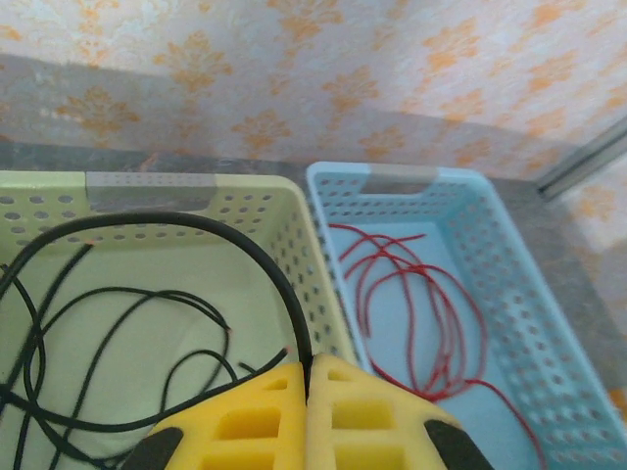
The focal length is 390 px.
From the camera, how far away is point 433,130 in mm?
444

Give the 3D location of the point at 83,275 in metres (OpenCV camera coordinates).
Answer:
(-0.164, 0.029, 0.279)

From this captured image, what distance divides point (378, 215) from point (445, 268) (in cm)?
9.8

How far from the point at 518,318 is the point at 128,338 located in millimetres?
340

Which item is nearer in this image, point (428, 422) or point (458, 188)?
point (428, 422)

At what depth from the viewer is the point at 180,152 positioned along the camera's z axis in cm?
37.5

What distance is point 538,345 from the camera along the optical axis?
34.8cm

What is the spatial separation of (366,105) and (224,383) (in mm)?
285

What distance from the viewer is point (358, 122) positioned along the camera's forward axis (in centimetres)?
40.3

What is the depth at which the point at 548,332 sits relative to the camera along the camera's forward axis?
34.0 centimetres

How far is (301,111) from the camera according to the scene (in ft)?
1.209

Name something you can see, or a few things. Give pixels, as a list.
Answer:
- black cable [292, 317]
- red cable [453, 324]

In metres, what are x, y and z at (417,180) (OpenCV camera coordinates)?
(0.103, -0.052, 0.363)

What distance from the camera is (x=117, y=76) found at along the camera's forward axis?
292 millimetres

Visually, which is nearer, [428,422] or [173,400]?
[428,422]

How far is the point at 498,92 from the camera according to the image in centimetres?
41.2

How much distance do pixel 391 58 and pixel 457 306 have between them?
25.3 centimetres

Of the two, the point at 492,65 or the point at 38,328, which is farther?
the point at 492,65
